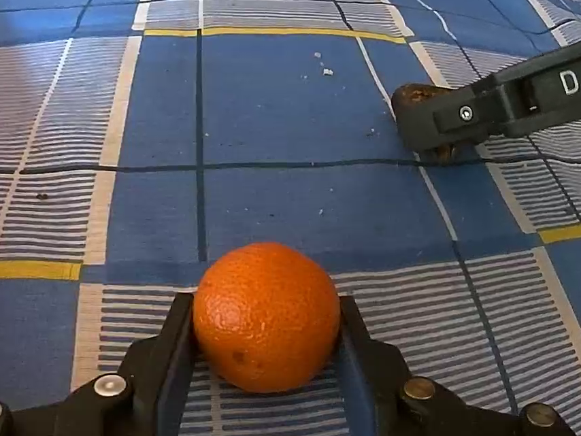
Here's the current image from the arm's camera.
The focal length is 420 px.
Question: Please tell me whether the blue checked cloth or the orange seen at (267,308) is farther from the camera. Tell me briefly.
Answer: The blue checked cloth, by depth.

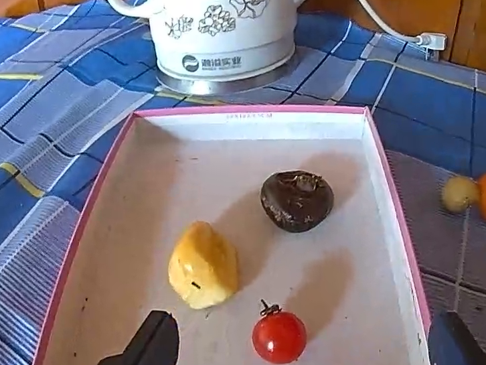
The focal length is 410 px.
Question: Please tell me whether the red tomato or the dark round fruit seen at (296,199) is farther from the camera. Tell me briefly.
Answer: The dark round fruit, by depth.

